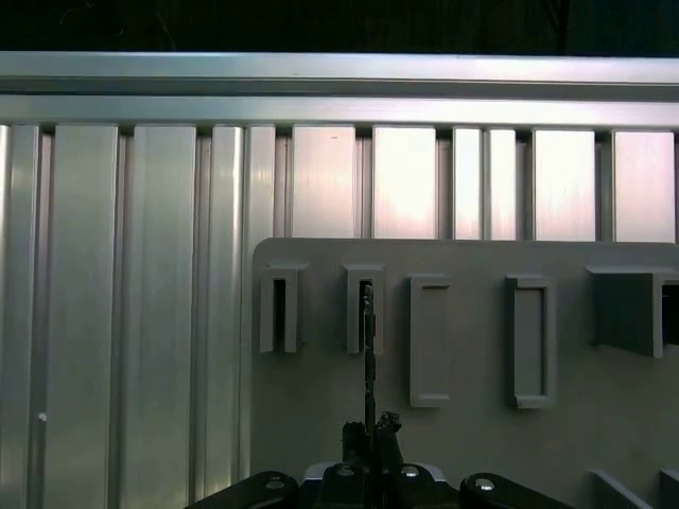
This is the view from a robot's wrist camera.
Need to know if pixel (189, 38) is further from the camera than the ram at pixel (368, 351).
Yes
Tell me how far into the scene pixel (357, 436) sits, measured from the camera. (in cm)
15.1
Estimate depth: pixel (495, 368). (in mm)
196
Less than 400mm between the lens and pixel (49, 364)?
Yes
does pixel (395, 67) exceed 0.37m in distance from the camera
No
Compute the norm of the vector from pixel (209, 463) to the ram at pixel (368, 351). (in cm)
11.1
